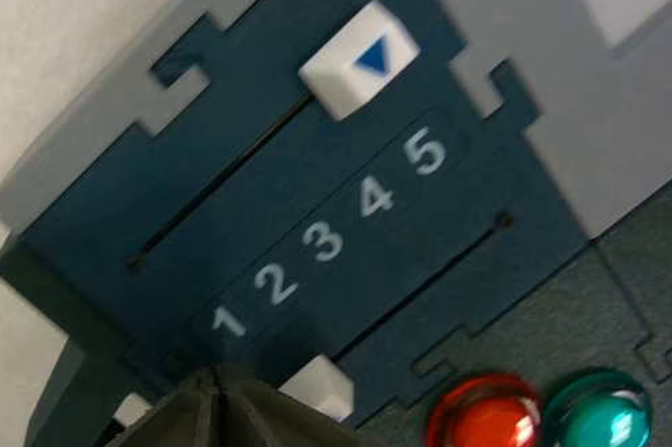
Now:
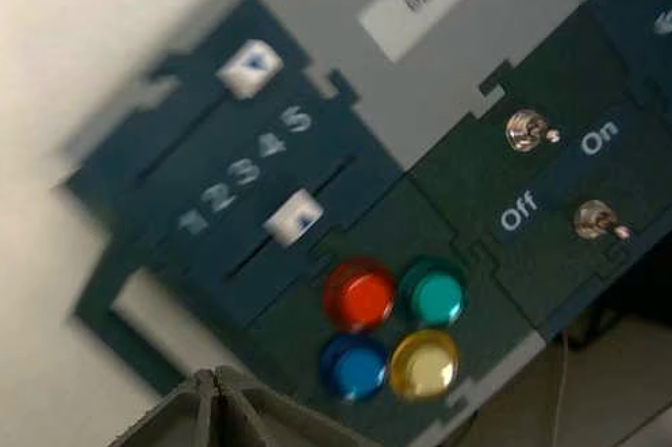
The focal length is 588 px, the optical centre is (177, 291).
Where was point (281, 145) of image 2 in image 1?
[387, 198]
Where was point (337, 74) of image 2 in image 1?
[508, 70]
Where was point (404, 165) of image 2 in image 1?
[594, 228]
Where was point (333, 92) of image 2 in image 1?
[496, 103]
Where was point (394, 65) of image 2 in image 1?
[613, 53]
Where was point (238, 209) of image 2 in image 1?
[300, 306]
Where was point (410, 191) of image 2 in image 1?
[593, 269]
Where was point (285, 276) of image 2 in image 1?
[372, 400]
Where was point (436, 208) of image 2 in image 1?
[627, 297]
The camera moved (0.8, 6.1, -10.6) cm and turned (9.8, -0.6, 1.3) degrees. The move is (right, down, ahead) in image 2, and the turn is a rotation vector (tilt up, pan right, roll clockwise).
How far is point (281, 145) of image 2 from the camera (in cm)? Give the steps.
Match in image 1: (387, 198)
Lens distortion: small
Corrected for the turn = (387, 198) rotated by (-9.8, 0.6, -1.3) degrees = (390, 294)
Parallax in y = 294 − 145 = 149 px
Pixels from centre = 294 − 291 = 3 px
Depth = (focal length × move down − pixels from centre × move ahead) ÷ parallax = (588 × 6.1 − 3 × (-10.6)) ÷ 149 = (3586.8 − (-31.8)) ÷ 149 = 3618.6 ÷ 149 = 24.3 cm
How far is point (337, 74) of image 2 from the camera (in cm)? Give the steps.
Match in image 1: (508, 70)
Lens distortion: small
Corrected for the turn = (508, 70) rotated by (-9.8, 0.6, -1.3) degrees = (496, 171)
Parallax in x = 496 − 337 = 159 px
Pixels from centre = 496 − 177 = 319 px
Depth = (focal length × move right − pixels from centre × move ahead) ÷ parallax = (588 × 0.8 − 319 × (-10.6)) ÷ 159 = (470.4 − (-3381.4)) ÷ 159 = 3851.8 ÷ 159 = 24.2 cm
